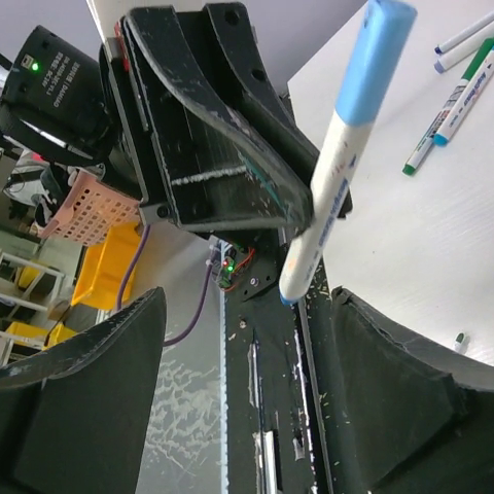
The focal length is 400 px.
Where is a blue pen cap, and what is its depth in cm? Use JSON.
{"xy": [389, 18], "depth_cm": 9.4}
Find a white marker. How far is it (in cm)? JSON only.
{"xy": [478, 40], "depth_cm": 37.7}
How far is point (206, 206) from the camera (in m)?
0.192
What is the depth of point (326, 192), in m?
0.131
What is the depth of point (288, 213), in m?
0.143
